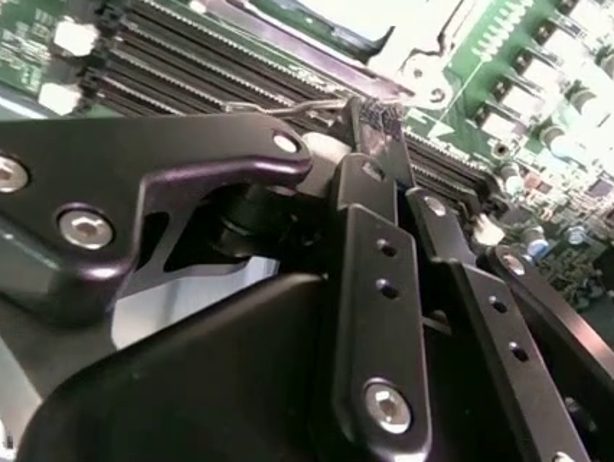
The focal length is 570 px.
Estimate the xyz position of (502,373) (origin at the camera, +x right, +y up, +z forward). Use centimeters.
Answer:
(3.0, -2.2, 8.5)

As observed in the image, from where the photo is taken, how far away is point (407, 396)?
2.84 inches

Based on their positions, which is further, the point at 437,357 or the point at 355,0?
the point at 355,0

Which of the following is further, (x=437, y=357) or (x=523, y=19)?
(x=523, y=19)

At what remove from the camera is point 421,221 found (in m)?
0.12

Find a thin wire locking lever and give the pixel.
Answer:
(283,111)

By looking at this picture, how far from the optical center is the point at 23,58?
0.602ft

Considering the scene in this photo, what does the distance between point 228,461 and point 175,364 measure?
0.045 ft

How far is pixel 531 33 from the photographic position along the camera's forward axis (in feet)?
0.58

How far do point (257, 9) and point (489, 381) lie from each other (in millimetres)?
128

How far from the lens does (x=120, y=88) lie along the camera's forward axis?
185mm

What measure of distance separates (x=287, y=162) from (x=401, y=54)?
0.259 feet

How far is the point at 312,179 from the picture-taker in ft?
0.41

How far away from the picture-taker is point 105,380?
6.3cm

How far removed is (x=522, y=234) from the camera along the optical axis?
22.1 centimetres

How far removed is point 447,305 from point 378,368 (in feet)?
0.12

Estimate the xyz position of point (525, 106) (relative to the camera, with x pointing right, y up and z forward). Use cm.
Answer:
(7.1, 4.0, 18.4)

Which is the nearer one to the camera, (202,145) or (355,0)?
(202,145)
